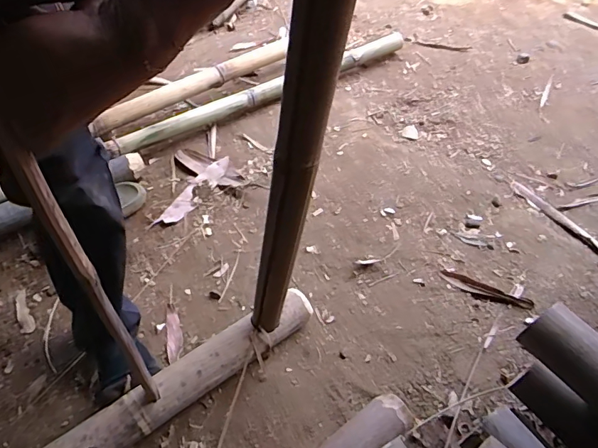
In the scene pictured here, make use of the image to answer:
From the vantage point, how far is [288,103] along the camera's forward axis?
444 mm

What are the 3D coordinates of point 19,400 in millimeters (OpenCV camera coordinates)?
(-494, 312, 764)

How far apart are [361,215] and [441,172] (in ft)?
0.878

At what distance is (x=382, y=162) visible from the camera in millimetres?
1173

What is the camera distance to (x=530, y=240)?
102.1 cm

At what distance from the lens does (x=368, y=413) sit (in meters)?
0.694

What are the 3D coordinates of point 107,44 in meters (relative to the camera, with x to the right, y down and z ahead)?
(-0.093, -0.087, 0.212)

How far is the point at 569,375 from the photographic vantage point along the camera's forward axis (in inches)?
22.19

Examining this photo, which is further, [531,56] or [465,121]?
[531,56]

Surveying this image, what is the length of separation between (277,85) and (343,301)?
0.671 m

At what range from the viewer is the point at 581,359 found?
1.808 ft

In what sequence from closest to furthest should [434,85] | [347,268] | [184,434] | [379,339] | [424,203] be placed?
[184,434] < [379,339] < [347,268] < [424,203] < [434,85]

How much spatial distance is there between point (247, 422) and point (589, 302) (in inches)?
27.92

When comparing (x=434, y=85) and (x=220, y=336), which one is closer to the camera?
(x=220, y=336)

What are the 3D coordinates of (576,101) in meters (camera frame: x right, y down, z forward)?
(0.833, -0.368, 1.379)

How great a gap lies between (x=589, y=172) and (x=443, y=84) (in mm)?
508

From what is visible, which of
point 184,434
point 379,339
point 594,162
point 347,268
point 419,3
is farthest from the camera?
point 419,3

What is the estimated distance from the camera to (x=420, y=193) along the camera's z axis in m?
1.097

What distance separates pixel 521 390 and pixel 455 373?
0.484 ft

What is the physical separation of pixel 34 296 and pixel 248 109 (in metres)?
0.758

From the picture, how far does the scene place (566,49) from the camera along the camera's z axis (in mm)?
1576

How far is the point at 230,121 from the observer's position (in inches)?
50.74

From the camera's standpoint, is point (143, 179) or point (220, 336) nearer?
point (220, 336)
